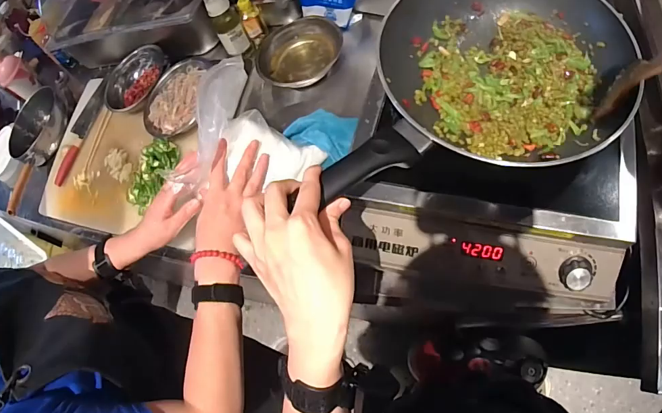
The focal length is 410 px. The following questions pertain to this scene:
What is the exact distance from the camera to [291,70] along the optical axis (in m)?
0.730

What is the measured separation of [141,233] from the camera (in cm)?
56.3

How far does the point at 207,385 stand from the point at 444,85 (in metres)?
0.442

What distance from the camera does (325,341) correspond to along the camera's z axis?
0.308m

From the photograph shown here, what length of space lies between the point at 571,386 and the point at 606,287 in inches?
38.98

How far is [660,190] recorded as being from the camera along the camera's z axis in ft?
1.303

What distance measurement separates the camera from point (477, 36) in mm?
488

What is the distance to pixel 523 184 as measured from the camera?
0.430 metres

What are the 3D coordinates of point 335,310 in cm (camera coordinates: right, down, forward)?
(0.2, 7.7, 30.2)

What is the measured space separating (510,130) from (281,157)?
1.052 ft

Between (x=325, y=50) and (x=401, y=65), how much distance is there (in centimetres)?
29.3

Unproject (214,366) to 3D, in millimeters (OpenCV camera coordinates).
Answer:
(-138, 176, 427)

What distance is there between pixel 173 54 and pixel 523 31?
72.3 centimetres

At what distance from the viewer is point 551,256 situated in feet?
1.397

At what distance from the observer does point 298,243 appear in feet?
0.997

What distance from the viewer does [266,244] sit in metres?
0.314

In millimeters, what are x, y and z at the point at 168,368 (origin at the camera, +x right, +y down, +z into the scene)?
(-201, 189, 441)
